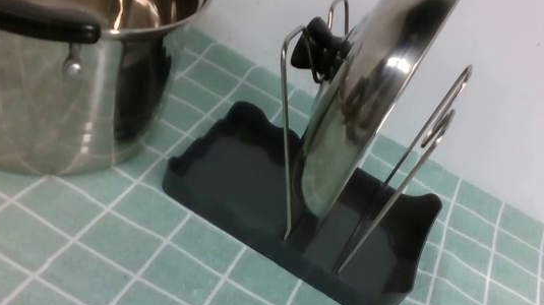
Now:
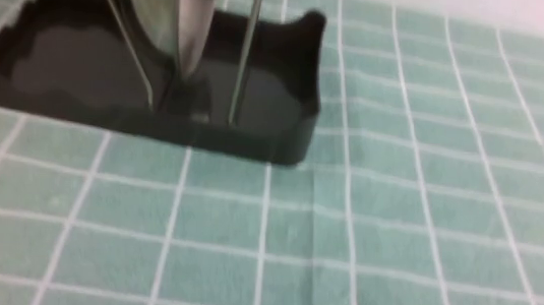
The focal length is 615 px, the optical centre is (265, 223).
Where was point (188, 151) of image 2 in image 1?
[298, 283]
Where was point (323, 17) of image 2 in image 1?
[440, 204]
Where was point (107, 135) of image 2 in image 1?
[243, 248]
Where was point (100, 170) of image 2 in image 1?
[231, 276]
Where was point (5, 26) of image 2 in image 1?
[198, 137]
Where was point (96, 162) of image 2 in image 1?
[230, 268]
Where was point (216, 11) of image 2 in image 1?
[356, 169]
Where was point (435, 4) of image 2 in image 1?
[540, 213]
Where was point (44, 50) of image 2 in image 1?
[218, 160]
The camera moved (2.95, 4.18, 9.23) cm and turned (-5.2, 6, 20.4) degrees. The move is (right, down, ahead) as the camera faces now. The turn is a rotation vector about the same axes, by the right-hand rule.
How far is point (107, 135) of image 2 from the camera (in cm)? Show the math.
Same point in image 1: (243, 248)
Lens distortion: small
With the camera's turn undone = (243, 248) rotated by (5.2, -6, -20.4) degrees = (180, 211)
Disparity in y = 211 - 135 = 76 px
Pixels from centre = 211 - 223 = -12 px
Depth = (focal length * move down - pixels from centre * move ahead) / disparity = (615 * 4.18 - (-12) * 9.23) / 76 = (2570.7 - (-110.76)) / 76 = 2681.46 / 76 = 35.3 cm
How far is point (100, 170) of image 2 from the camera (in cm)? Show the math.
Same point in image 1: (231, 276)
Lens distortion: small
With the camera's turn undone = (231, 276) rotated by (5.2, -6, -20.4) degrees = (178, 241)
Disparity in x = 178 - 100 = 78 px
Pixels from centre = 178 - 265 = -87 px
Depth = (focal length * move right - pixels from centre * move ahead) / disparity = (615 * 2.95 - (-87) * 9.23) / 78 = (1814.25 - (-803.01)) / 78 = 2617.26 / 78 = 33.6 cm
